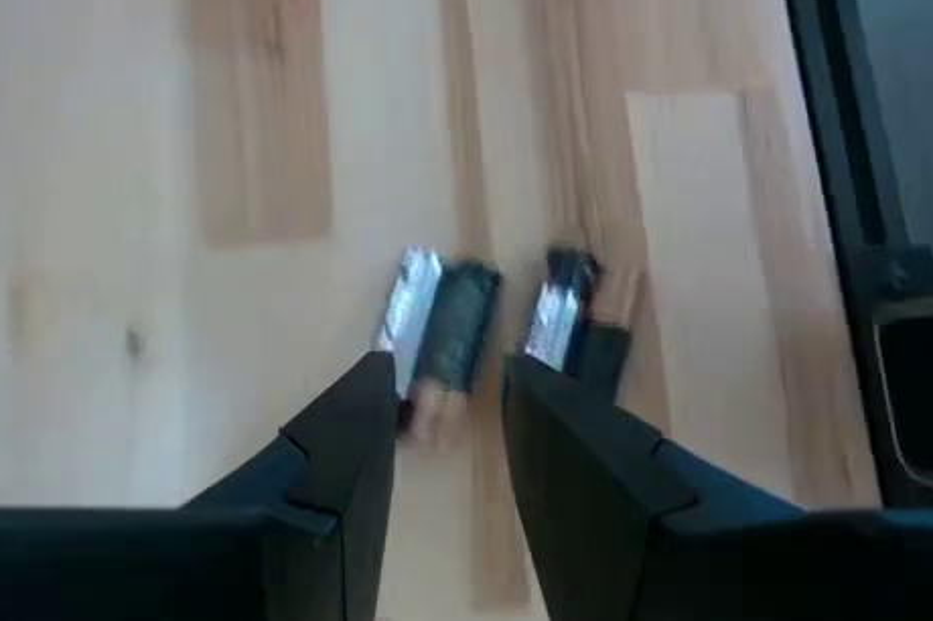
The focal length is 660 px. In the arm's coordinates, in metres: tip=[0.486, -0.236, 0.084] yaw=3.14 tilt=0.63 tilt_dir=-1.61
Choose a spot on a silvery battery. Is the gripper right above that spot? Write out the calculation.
Silvery battery: at (410, 305)
Spot straight below the gripper: (427, 412)
Error right in the picture ~ -0.004 m
Error up in the picture ~ 0.026 m
Picture right, in the arm's axes = (cos(yaw), sin(yaw)) = (cos(3.14), sin(3.14)) = (-1.000, 0.002)
Picture up, in the arm's axes = (-sin(yaw), cos(yaw)) = (-0.002, -1.000)
Move = error right * picture right + error up * picture up = -0.004 * (-1.000, 0.002) + 0.026 * (-0.002, -1.000) = (0.004, -0.026) m
Target = tip + move = (0.486, -0.236) + (0.004, -0.026) = (0.490, -0.262) m
Length of the move = sqrt(0.004**2 + (-0.026)**2) = 0.026 m
Lined up (within 0.02 m)? 0.026 >= 0.02, so no
